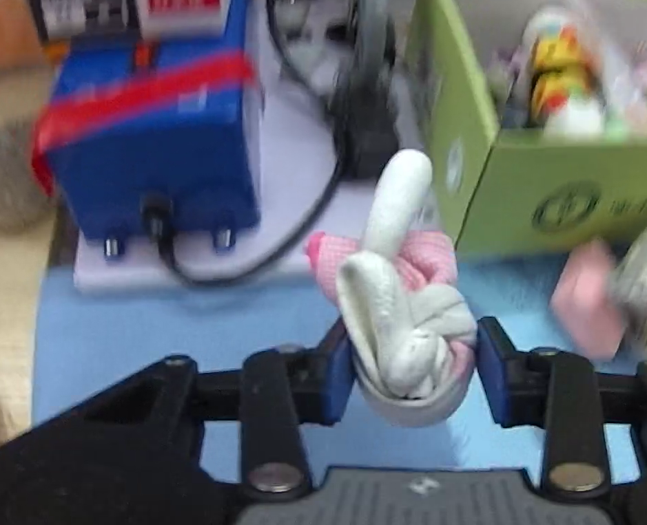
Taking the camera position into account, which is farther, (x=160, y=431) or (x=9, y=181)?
(x=9, y=181)

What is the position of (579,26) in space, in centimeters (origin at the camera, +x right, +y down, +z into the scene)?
(15.0, -14.1, 25.6)

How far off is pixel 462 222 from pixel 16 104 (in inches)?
9.70

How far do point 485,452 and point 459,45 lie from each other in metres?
0.20

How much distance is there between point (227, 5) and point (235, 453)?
21.2cm

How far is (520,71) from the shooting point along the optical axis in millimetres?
274

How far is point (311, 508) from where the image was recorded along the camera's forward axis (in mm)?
59

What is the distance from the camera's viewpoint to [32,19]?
0.20 meters

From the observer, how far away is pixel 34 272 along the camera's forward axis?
0.28 m

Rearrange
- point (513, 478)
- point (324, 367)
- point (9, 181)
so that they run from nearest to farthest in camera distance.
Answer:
1. point (513, 478)
2. point (324, 367)
3. point (9, 181)

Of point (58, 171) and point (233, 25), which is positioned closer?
point (58, 171)

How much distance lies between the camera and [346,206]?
28.0 centimetres

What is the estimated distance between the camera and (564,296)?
244 millimetres

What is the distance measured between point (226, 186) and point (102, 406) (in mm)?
167

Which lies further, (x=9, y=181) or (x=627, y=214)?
(x=9, y=181)

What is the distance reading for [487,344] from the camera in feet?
0.40

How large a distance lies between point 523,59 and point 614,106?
0.238 ft

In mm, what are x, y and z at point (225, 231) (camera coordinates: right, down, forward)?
(-51, -15, 264)

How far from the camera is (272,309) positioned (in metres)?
0.27

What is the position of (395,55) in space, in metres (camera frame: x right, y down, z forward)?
(0.049, -0.148, 0.344)

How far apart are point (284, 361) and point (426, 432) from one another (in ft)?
0.51

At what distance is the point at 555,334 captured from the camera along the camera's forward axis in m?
0.26

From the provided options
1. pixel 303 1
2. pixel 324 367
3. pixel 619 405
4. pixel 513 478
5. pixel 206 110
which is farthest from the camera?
pixel 303 1
